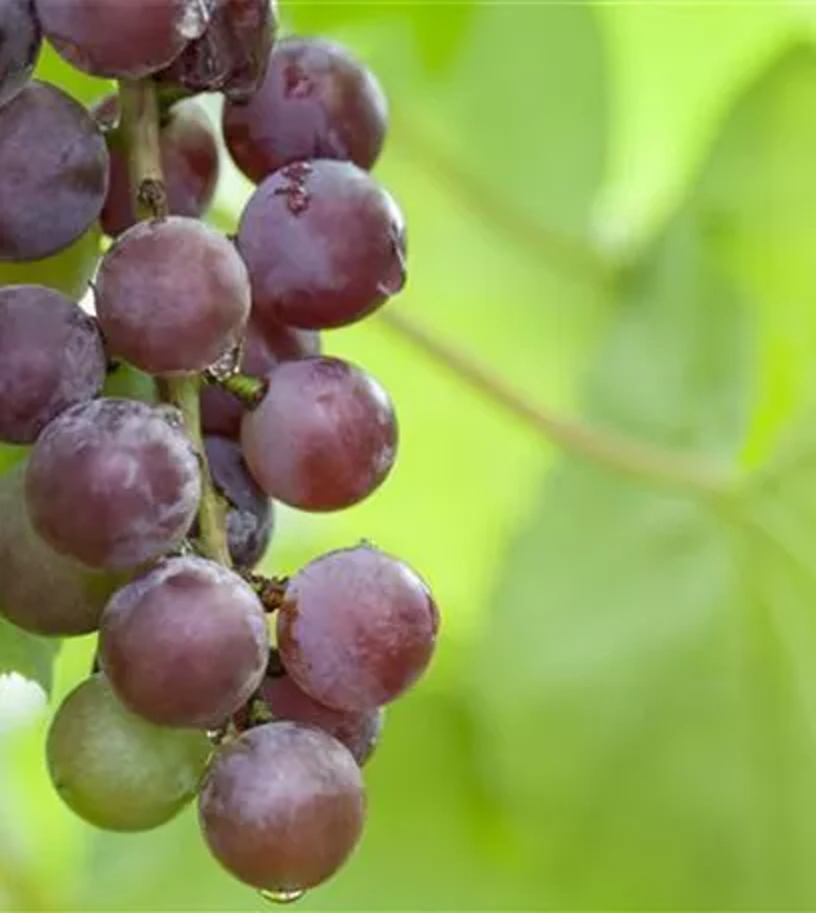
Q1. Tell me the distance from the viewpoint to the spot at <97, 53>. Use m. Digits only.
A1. 0.315

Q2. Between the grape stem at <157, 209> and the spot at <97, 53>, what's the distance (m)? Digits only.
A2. 0.019

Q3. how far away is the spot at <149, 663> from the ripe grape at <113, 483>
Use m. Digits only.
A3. 0.018

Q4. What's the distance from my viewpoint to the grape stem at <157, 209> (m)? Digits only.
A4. 0.327

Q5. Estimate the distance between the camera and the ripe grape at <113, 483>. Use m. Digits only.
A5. 0.310

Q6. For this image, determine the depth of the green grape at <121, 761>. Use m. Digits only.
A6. 0.330

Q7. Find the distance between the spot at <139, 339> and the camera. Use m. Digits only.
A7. 0.318

